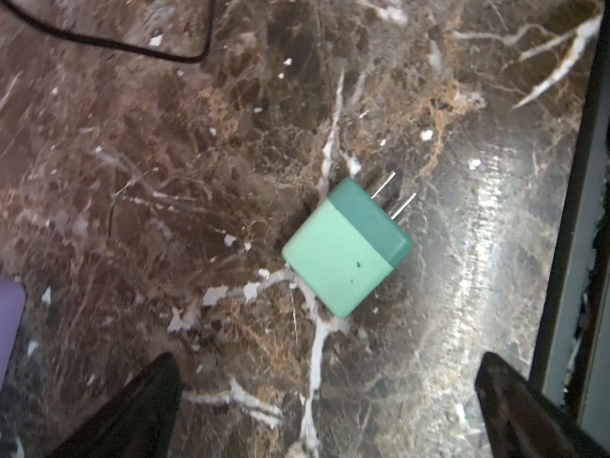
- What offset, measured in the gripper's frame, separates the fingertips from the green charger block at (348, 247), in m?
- The three-part move needed to put the fingertips on the green charger block at (348, 247) is 0.009 metres to the right, 0.006 metres up and 0.048 metres forward.
